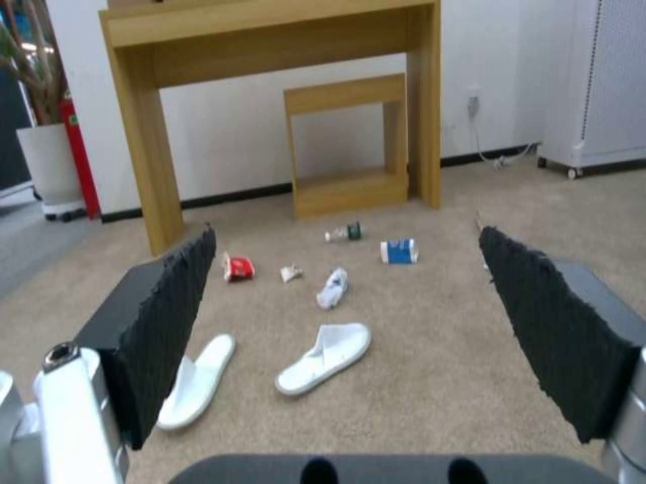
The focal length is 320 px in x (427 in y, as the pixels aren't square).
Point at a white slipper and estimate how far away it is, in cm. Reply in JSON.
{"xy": [342, 343], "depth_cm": 78.3}
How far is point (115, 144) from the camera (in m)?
1.908
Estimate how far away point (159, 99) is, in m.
1.640
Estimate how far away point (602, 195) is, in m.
1.418
